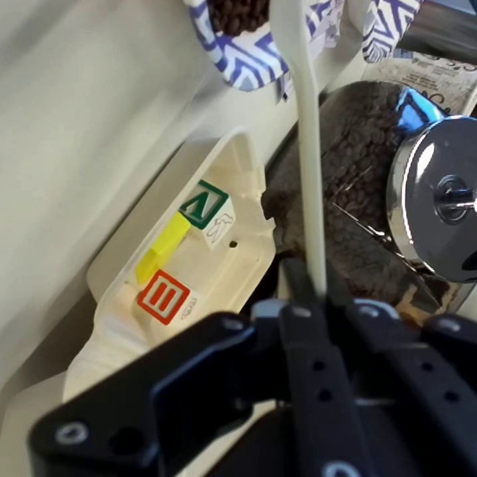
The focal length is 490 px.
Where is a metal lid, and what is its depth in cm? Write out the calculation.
Position in the image: (455, 196)
Endpoints: (455, 116), (455, 281)
Size in pixels = 281 - 116 = 165 px
Real size ≈ 12.5 cm
Distance = focal length × real size / size in pixels = 490 × 12.5 / 165 = 37.1 cm
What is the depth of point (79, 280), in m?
0.28
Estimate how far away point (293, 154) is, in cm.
41.5
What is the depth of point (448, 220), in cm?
38.4
